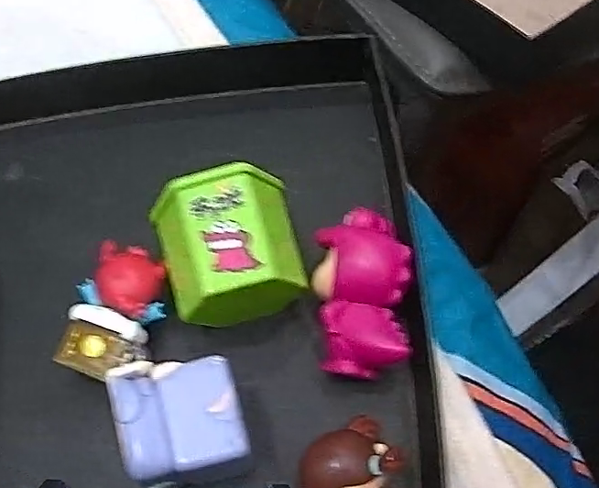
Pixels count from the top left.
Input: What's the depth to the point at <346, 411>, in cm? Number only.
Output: 28.6
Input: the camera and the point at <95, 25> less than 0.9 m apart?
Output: Yes.
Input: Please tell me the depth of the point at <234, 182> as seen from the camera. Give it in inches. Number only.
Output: 11.0
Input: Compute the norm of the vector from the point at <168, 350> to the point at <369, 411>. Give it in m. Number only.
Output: 0.093
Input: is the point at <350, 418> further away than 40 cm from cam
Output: No.
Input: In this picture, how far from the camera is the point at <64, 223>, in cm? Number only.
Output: 33.1
